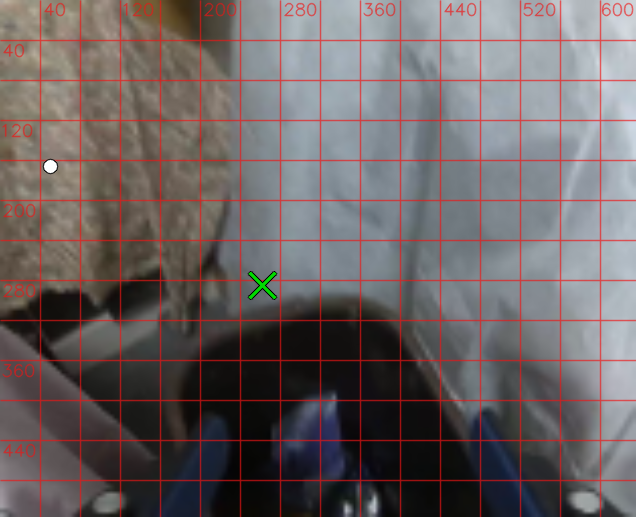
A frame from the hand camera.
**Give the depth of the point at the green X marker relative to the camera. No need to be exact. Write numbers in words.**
twenty-three inches

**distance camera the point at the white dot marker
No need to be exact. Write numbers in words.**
twenty-two inches

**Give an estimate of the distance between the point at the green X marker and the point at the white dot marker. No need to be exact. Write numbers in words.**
fifteen inches

